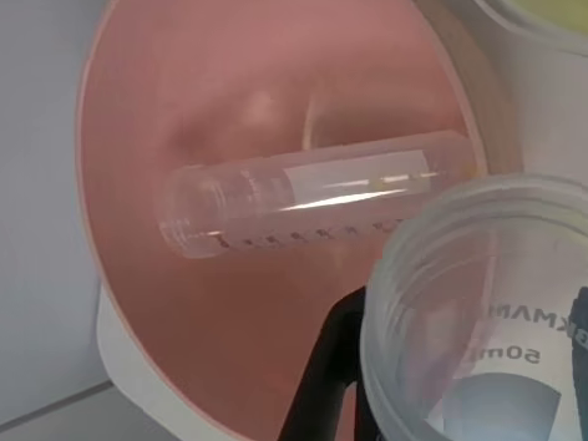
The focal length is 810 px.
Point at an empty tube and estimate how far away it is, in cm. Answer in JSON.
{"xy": [315, 194], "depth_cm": 24.9}
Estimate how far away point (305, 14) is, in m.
0.248
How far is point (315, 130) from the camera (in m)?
0.279
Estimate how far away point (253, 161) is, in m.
0.259
